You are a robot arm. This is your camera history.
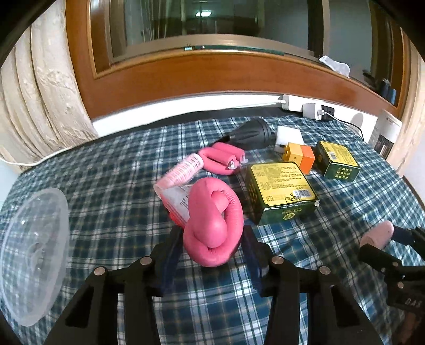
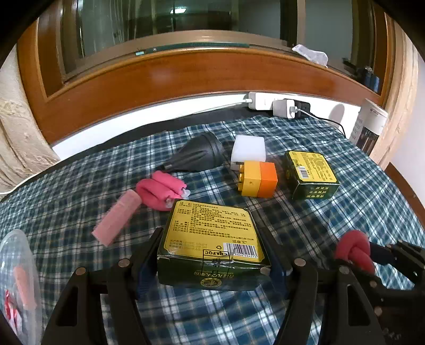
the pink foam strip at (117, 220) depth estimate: 15.3 cm
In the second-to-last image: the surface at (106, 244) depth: 14.6 cm
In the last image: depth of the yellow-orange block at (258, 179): 17.6 cm
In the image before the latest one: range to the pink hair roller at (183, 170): 19.5 cm
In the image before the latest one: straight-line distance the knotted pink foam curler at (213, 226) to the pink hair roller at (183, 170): 12.1 cm
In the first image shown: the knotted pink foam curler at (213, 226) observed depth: 8.7 cm
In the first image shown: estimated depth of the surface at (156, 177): 22.4 cm
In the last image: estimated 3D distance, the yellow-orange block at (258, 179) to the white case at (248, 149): 6.2 cm
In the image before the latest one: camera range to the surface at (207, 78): 32.5 cm
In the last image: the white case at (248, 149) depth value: 22.0 cm
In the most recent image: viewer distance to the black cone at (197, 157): 19.4 cm
